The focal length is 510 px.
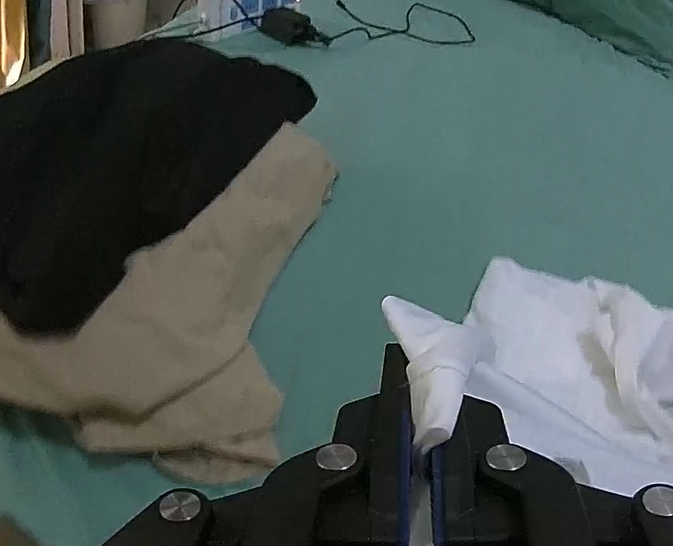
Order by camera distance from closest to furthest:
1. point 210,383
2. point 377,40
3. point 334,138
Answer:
1. point 210,383
2. point 334,138
3. point 377,40

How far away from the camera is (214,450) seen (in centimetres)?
26.2

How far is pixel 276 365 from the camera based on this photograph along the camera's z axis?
325 millimetres

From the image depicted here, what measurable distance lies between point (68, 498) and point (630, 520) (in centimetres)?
28.2

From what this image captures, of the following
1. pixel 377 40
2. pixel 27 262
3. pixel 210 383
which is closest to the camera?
pixel 27 262

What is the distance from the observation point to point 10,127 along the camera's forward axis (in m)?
0.30

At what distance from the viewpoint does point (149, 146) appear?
0.32 m

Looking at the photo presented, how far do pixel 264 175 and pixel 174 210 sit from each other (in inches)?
3.24

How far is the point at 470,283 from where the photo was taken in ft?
1.32

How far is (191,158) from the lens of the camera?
32.8 centimetres

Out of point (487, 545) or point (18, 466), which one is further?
point (18, 466)

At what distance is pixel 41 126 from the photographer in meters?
0.31

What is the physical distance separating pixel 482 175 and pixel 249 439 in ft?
1.20

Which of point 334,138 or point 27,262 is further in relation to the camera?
point 334,138

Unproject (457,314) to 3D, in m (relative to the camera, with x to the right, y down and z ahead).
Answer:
(0.091, 0.032, 0.378)

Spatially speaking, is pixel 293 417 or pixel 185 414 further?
pixel 293 417

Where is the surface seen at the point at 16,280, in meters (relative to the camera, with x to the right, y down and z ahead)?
(-0.168, 0.008, 0.226)

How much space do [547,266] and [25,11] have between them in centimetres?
140.8

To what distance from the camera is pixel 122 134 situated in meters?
0.33

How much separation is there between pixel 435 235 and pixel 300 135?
14.4cm

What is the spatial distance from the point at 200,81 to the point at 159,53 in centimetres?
8.7

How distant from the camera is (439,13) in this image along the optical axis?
85.5 centimetres

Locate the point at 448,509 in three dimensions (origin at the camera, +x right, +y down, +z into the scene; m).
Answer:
(0.016, 0.037, 0.071)
